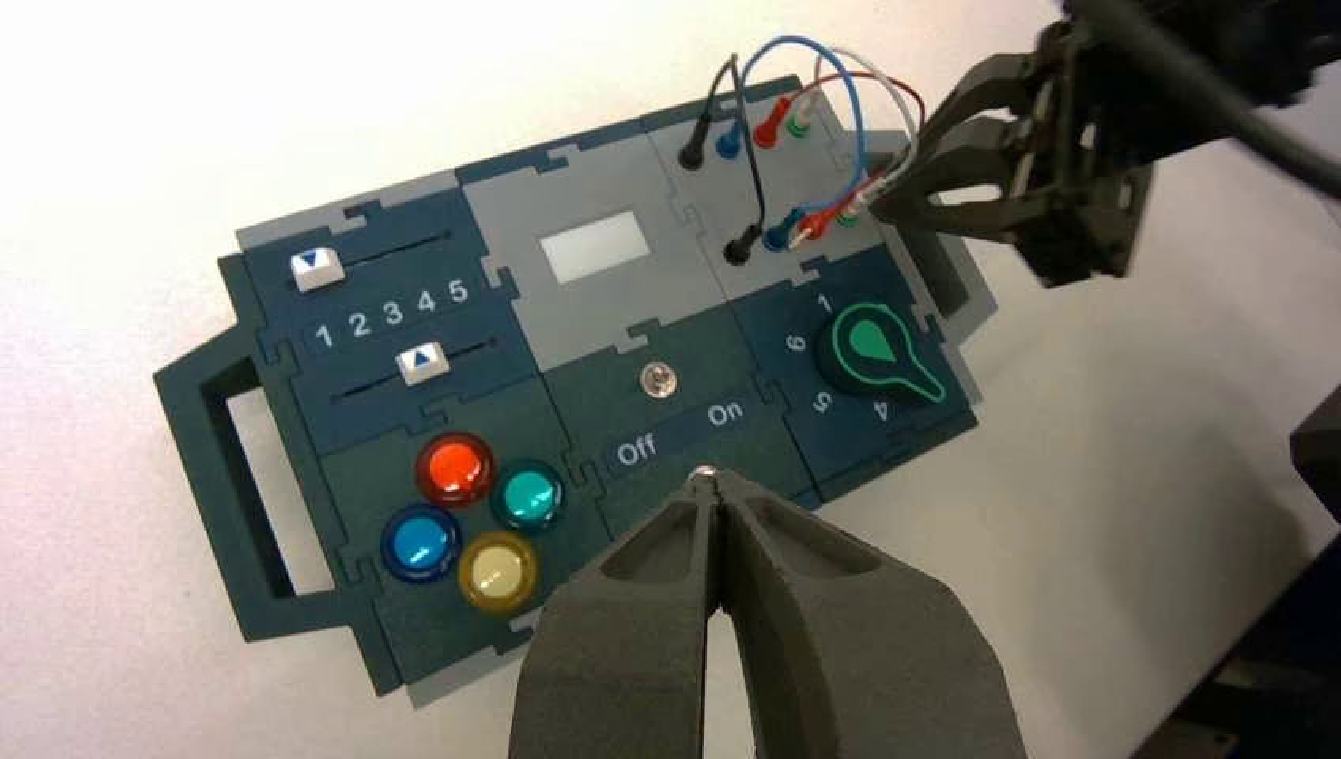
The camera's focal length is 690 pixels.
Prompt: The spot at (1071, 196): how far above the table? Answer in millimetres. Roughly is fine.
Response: 219

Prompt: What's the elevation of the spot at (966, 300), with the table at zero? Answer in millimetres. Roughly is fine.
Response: 86

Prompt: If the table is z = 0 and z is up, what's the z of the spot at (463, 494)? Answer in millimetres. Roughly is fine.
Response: 93

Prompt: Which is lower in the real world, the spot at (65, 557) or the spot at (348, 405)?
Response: spot at (65, 557)

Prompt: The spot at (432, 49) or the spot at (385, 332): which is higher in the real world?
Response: spot at (385, 332)

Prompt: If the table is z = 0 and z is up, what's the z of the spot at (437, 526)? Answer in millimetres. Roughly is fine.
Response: 93

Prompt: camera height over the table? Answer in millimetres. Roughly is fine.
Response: 395

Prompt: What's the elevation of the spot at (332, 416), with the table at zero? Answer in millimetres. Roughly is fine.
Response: 87

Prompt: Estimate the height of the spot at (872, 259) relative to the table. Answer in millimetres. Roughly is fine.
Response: 86

